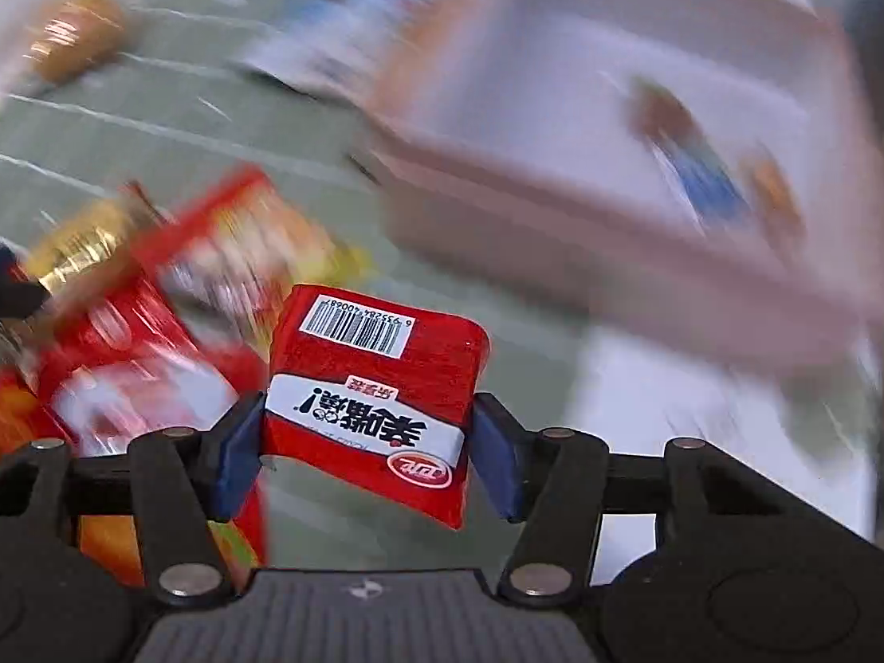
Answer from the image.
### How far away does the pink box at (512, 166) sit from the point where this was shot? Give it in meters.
It's about 0.195 meters away.

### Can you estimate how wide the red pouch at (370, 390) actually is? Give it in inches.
About 1.7 inches.

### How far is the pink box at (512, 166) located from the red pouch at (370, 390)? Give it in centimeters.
My estimate is 10.4 centimeters.

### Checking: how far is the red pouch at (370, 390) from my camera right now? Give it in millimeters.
It's roughly 124 millimeters from the lens.

